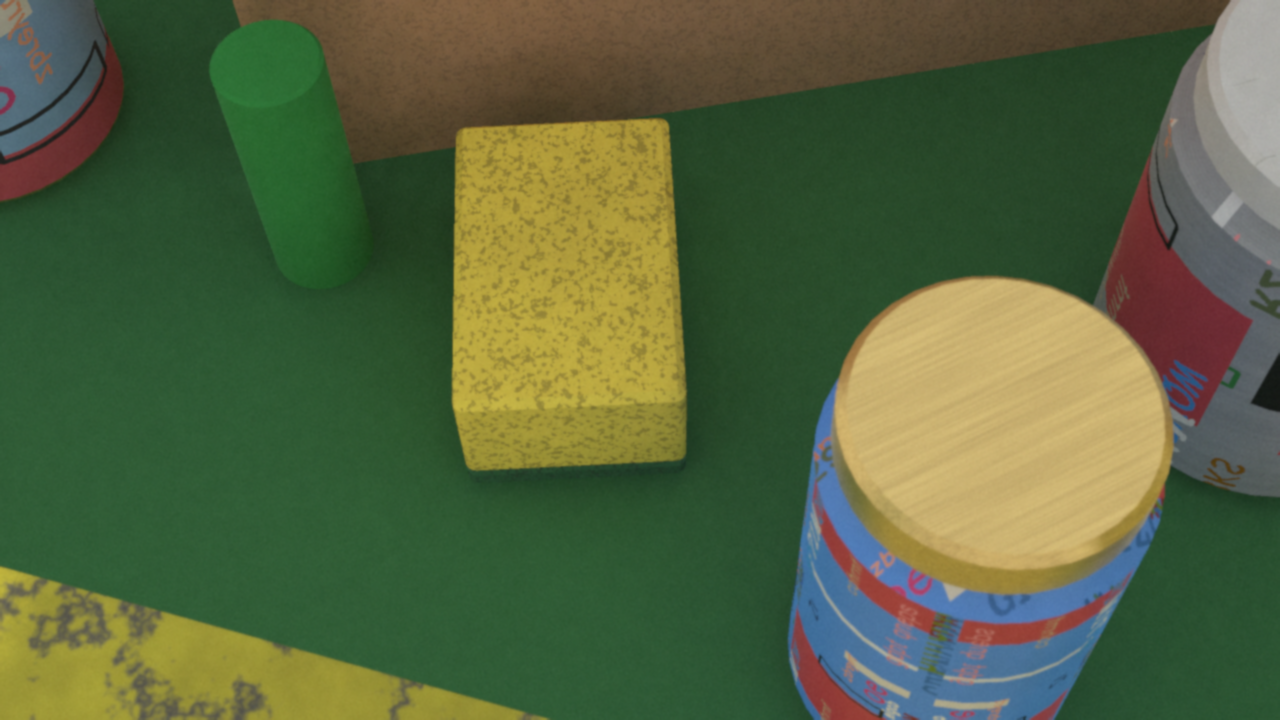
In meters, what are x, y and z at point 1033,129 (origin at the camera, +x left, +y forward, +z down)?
(-0.114, 0.502, -0.067)

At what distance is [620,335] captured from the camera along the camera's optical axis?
1.381ft

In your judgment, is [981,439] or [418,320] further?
[418,320]

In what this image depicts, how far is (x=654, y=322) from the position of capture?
42.3 centimetres

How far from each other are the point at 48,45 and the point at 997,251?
26.3cm

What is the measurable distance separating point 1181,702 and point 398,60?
0.851ft

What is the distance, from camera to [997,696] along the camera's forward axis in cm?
34.9

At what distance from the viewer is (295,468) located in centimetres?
45.0

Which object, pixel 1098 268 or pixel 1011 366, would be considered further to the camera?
pixel 1098 268

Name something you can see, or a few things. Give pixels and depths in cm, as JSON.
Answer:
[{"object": "jar", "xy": [974, 505], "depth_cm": 30.5}]

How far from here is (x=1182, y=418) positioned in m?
0.42

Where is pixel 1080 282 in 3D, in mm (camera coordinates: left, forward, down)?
(-121, 474, -21)

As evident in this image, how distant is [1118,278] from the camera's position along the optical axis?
0.42 m

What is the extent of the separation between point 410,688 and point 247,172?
3.327 feet

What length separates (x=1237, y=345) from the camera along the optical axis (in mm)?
387

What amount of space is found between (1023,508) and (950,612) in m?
0.03

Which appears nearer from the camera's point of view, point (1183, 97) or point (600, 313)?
point (1183, 97)

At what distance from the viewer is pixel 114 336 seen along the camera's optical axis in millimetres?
472
